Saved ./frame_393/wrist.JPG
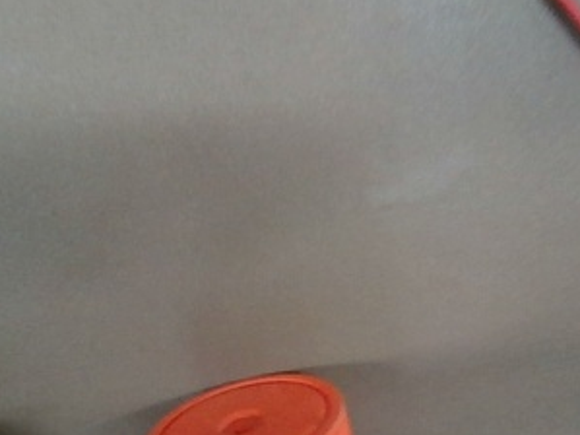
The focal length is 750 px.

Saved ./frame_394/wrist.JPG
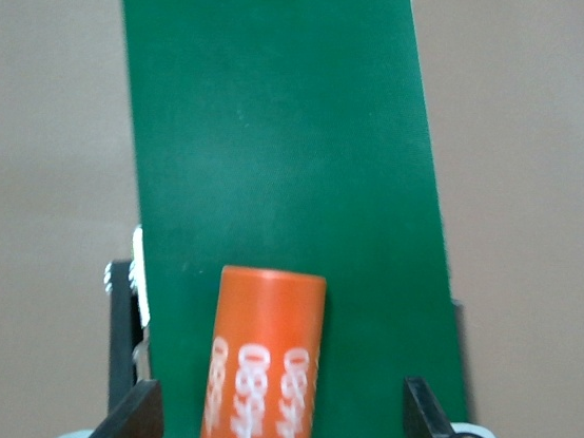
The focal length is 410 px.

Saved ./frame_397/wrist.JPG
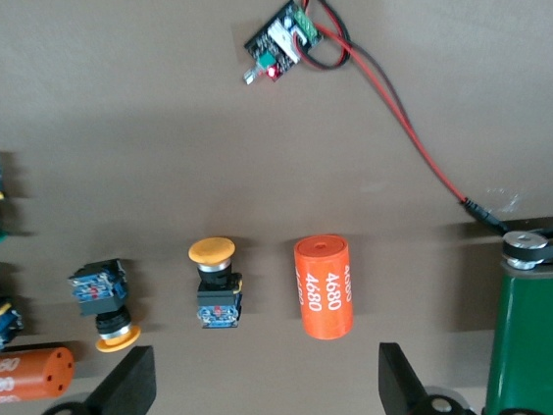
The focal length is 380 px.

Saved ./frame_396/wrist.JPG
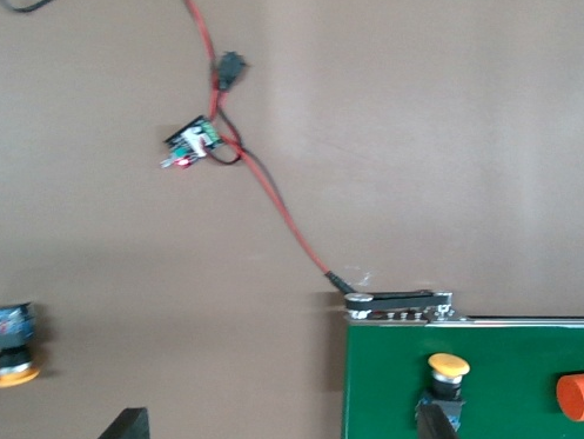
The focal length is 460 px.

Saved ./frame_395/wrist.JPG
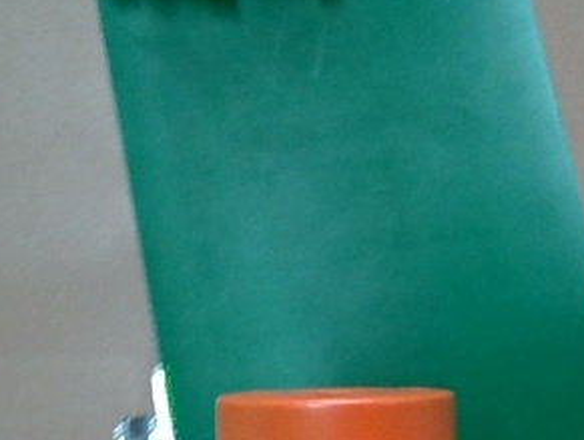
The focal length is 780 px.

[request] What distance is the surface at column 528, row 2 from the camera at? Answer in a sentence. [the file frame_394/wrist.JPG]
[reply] The camera is 12 in from the surface at column 528, row 2.
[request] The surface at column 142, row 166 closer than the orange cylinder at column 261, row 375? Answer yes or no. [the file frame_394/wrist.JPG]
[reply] no
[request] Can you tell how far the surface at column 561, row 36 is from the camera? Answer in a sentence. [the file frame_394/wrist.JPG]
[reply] The depth is 12 in.
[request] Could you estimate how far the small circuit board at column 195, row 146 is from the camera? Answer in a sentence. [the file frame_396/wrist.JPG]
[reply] It's about 19 in away.
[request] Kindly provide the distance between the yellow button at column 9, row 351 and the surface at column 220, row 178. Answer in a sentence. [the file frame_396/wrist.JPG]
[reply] The distance is about 11 in.
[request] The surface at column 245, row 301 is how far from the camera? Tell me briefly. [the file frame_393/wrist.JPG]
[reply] 7 in.
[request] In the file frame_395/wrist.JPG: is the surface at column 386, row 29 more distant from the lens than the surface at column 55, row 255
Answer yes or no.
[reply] no
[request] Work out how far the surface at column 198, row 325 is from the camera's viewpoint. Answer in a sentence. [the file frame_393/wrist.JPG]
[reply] I'd estimate 7 in.
